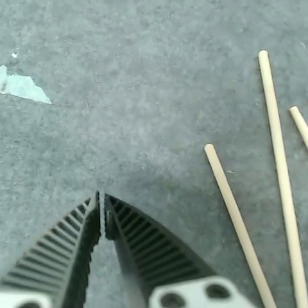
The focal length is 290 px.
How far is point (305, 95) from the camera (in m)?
0.167
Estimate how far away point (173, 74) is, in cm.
16.9
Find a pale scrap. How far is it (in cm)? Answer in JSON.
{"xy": [16, 85], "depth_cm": 16.3}
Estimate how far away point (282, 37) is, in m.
0.174
